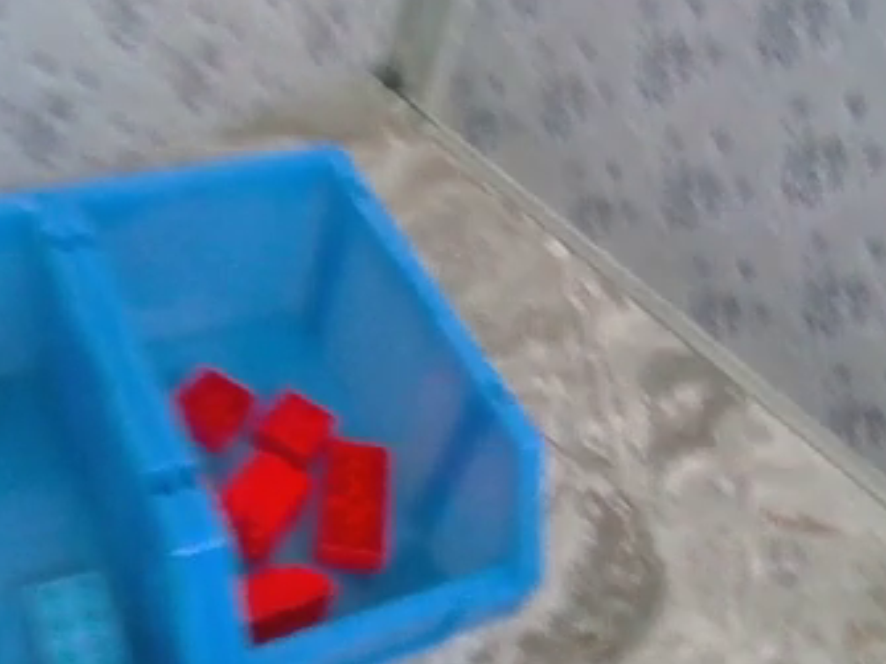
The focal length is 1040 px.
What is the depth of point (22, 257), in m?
0.487
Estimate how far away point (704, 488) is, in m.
0.581
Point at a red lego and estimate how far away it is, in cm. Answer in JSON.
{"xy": [353, 535], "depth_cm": 49.5}
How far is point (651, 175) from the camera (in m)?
0.714
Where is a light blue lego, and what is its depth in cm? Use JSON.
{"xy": [70, 615], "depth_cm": 44.7}
